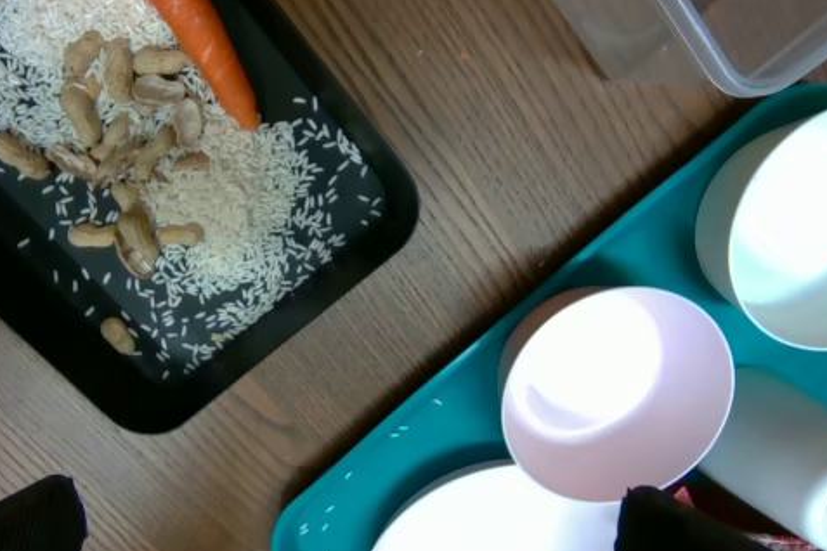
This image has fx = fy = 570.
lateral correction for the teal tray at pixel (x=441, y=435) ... right
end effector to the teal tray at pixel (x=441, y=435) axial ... 19.7 cm
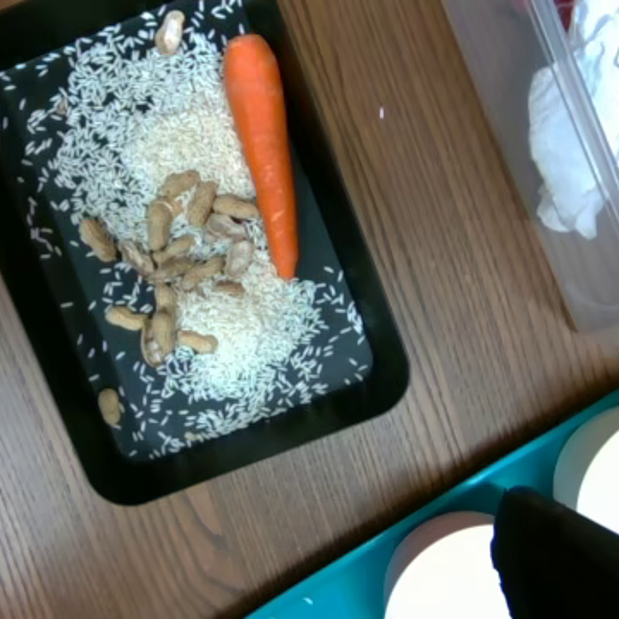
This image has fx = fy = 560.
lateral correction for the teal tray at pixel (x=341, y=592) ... right
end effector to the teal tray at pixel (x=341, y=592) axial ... 16.5 cm
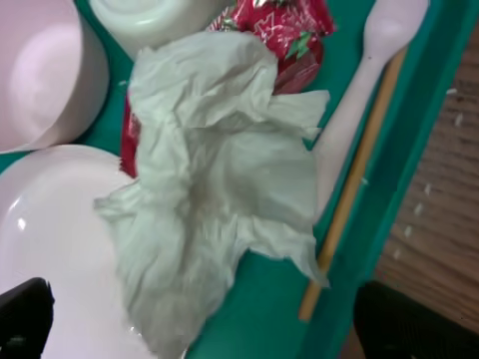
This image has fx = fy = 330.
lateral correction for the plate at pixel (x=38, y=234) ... left
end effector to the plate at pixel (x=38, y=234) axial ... 13.1 cm
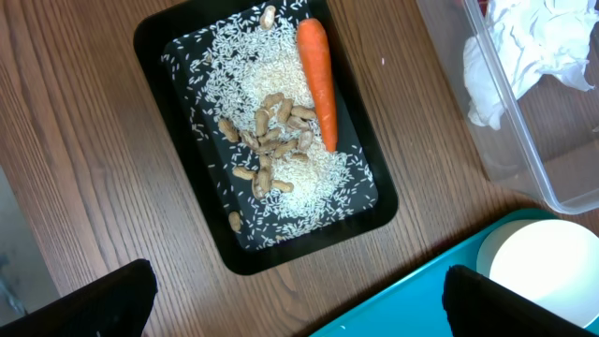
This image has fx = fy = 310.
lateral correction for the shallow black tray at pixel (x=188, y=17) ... left
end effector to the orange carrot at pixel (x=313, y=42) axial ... 24.7 cm
